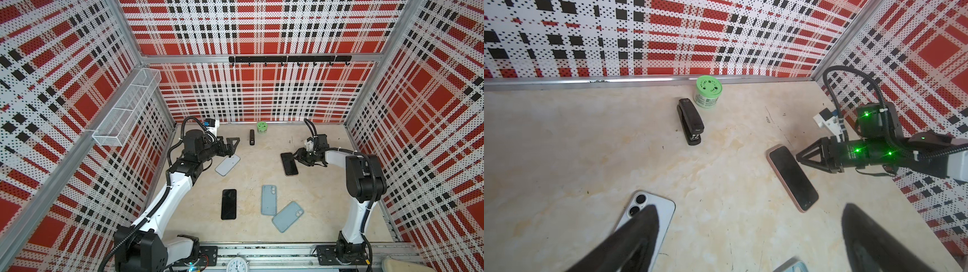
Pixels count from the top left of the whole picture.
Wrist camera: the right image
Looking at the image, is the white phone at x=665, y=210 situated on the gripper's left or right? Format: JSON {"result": "left"}
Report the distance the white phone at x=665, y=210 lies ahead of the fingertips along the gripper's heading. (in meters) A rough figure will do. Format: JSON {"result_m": 0.15}
